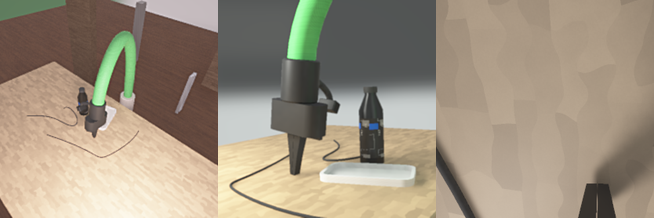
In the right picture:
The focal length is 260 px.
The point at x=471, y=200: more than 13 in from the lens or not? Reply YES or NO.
NO.

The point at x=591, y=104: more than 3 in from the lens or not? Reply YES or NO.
YES.

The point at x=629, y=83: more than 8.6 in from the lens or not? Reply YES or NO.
NO.

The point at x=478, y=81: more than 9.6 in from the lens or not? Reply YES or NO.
NO.

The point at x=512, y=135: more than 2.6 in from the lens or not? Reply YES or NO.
YES.

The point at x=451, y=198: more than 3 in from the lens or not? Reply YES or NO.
YES.

